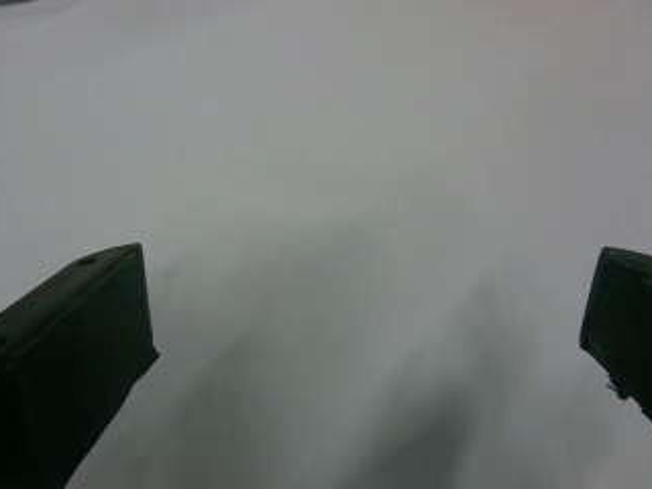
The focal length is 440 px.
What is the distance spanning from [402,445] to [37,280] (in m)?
0.108

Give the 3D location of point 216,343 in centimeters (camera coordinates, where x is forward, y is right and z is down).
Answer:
(11.9, -2.9, 2.7)

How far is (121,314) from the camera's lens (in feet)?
0.255

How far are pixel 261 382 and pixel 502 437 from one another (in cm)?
6.5

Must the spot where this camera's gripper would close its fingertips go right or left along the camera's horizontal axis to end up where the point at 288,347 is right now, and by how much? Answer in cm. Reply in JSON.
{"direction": "left", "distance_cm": 1.9}

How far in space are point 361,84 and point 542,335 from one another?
118 millimetres

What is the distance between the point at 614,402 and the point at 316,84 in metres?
0.150

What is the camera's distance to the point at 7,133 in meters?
0.148

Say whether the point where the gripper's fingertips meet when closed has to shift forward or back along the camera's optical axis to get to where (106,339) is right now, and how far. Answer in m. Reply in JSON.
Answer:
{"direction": "back", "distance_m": 0.039}

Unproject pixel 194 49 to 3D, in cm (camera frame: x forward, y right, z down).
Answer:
(18.2, -5.5, -8.1)

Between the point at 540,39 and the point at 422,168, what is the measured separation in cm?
11.7

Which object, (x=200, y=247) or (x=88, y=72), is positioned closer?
(x=200, y=247)

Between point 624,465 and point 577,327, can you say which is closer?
point 624,465

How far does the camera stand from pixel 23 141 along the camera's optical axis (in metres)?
0.147

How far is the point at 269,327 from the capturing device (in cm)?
12.4

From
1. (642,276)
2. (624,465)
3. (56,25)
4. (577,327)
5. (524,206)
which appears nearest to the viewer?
(642,276)

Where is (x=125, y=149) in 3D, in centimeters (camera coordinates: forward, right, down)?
(15.0, -6.8, -3.2)

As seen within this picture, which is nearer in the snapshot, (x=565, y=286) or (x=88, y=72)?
(x=565, y=286)

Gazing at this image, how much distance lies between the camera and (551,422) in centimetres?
11.9

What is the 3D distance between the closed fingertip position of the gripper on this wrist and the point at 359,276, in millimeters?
22

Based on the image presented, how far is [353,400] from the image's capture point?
0.380 feet

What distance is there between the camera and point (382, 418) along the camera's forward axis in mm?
114

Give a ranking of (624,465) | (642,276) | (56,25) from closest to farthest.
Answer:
(642,276) → (624,465) → (56,25)

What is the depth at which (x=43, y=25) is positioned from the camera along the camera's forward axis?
0.179 m

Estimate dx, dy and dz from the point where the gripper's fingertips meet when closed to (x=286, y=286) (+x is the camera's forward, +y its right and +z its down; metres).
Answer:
(0.017, -0.021, 0.005)

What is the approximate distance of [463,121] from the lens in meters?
0.179

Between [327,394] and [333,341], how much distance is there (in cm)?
1.5
